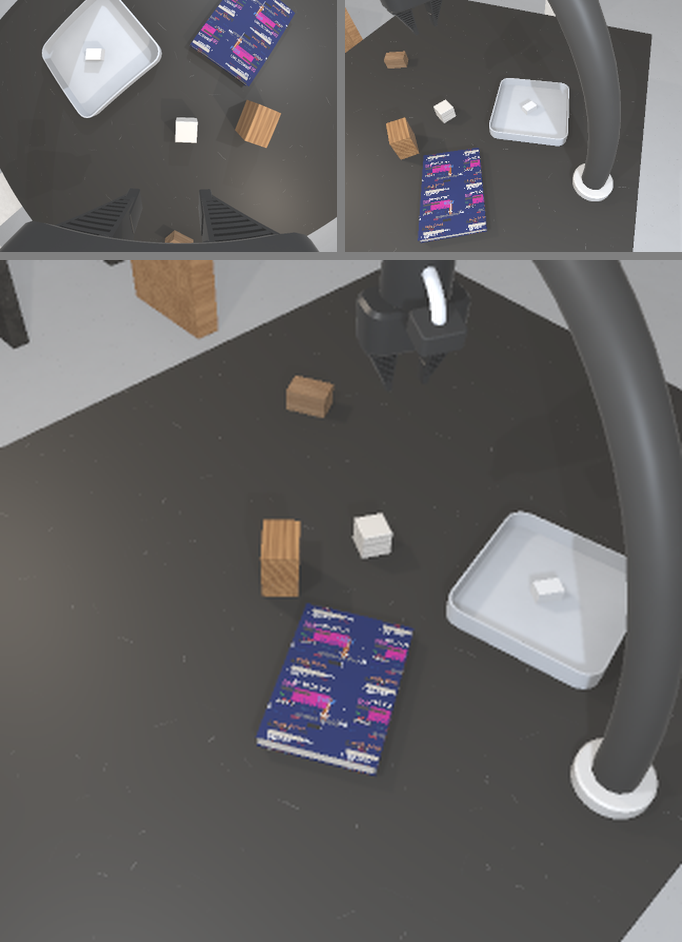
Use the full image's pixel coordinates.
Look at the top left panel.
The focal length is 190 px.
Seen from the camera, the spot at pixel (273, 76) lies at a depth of 34 centimetres.
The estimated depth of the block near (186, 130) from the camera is 35 centimetres.
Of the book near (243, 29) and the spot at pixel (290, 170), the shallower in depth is the book near (243, 29).
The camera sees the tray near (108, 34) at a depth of 35 centimetres.
